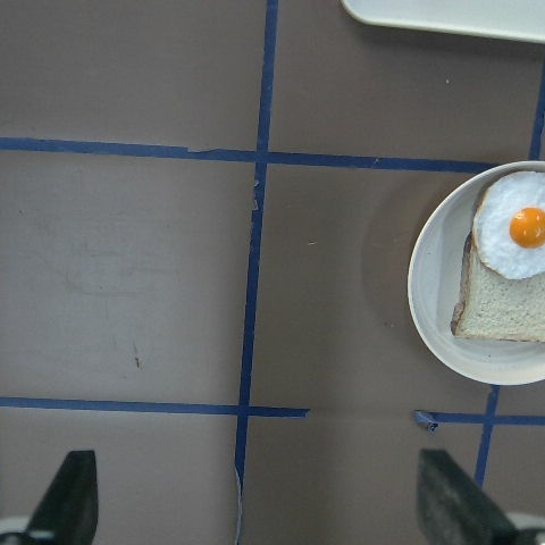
[request] remaining gripper advance to the plate at x=495, y=362? (Unit: centimetres)
[reply] 32.9
[request] Which way is the plate at x=495, y=362 from the fingertips, left or right, and how far? (Unit: centimetres) Use signs: + is right.
[reply] 25.5
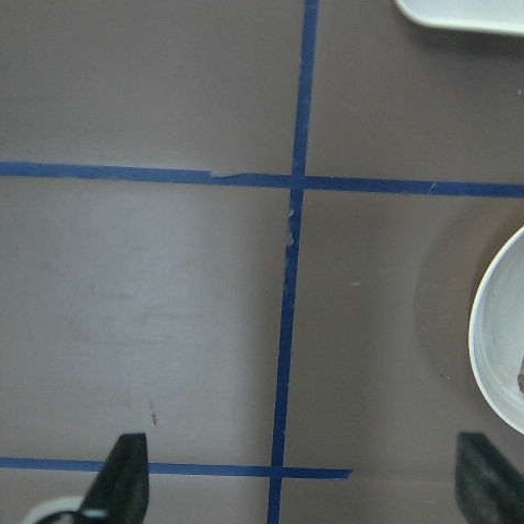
[request] remaining gripper advance to the plate at x=501, y=310? (Unit: centimetres)
[reply] 23.2
[request] Which way is the plate at x=501, y=310 from the fingertips, left or right, and how far? (Unit: centimetres) Use signs: + is right.
[reply] 17.6
